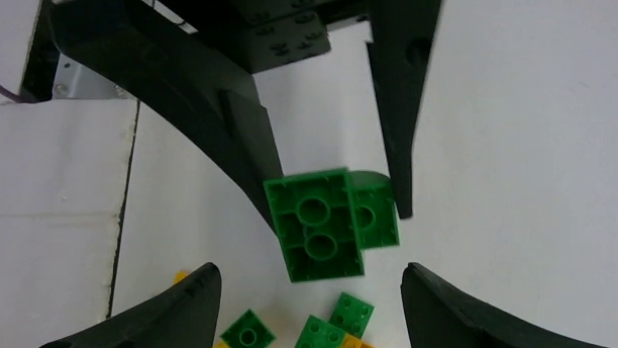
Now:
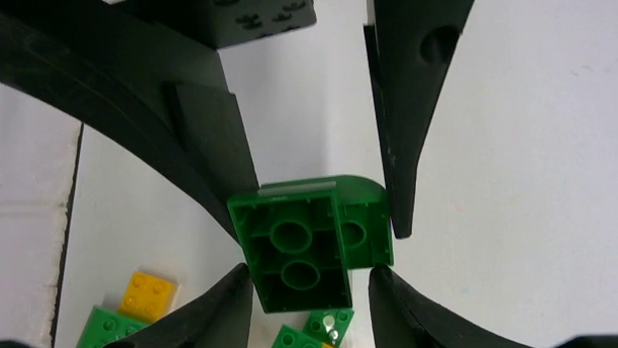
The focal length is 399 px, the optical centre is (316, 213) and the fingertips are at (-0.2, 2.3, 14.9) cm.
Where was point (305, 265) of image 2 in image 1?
[325, 237]
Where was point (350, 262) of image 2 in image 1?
[363, 243]
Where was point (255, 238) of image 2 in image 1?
[284, 215]
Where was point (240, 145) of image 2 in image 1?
[271, 145]
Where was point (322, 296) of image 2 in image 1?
[339, 264]
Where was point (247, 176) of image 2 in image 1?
[276, 170]
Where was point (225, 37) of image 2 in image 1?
[260, 63]
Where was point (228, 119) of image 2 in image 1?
[262, 125]
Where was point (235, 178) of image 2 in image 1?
[267, 170]
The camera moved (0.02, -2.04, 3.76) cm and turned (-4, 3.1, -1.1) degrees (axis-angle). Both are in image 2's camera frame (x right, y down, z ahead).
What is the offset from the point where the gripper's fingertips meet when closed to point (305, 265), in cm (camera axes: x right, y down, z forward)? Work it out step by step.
In image 1: (325, 237)
Lens distortion: small
With the camera's turn undone = (325, 237) rotated by (4, -3.1, 1.1) degrees = (303, 209)
Parallax in y = 209 − 265 = -56 px
Pixels from centre = 209 − 213 = -4 px
Depth = (focal length × move down − pixels from centre × move ahead) / parallax = (399 × (-2.04) − (-4) × 3.76) / (-56) = (-813.96 − (-15.04)) / (-56) = -798.92 / (-56) = 14.3 cm
Right of the camera = (x − centre x) × depth / focal length = (305 − 316) × 14.3 / 399 = -0.4 cm
Down from the camera = (y − centre y) × depth / focal length = (265 − 213) × 14.3 / 399 = 1.9 cm
Offset = (right, down, depth) − fingertips = (-0.4, 1.9, 14.3) − (-0.2, 2.3, 14.9) = (-0.2, -0.4, -0.6) cm
Between the fingers? yes
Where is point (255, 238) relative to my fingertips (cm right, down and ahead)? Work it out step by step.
In image 1: (284, 215)
Lens distortion: small
With the camera's turn undone = (284, 215) rotated by (4, -3.1, 1.1) degrees = (262, 186)
Parallax in y = 186 − 238 = -52 px
Pixels from centre = 186 − 213 = -27 px
Depth = (focal length × move down − pixels from centre × move ahead) / parallax = (399 × (-2.04) − (-27) × 3.76) / (-52) = (-813.96 − (-101.52)) / (-52) = -712.44 / (-52) = 13.7 cm
Right of the camera = (x − centre x) × depth / focal length = (255 − 316) × 13.7 / 399 = -2.1 cm
Down from the camera = (y − centre y) × depth / focal length = (238 − 213) × 13.7 / 399 = 0.9 cm
Offset = (right, down, depth) − fingertips = (-2.1, 0.9, 13.7) − (-0.2, 2.3, 14.9) = (-1.9, -1.4, -1.2) cm
Between the fingers? no
